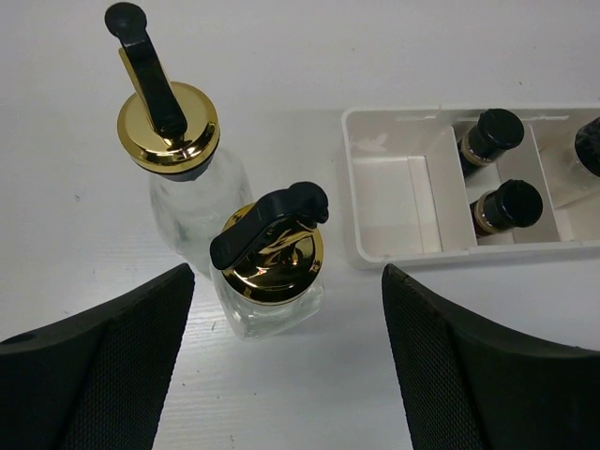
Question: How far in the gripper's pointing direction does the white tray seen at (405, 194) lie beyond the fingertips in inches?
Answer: 8.4

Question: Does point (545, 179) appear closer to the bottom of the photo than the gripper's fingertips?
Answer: no

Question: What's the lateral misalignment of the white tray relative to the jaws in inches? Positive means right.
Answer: 4.8

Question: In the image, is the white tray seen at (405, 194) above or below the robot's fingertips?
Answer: above

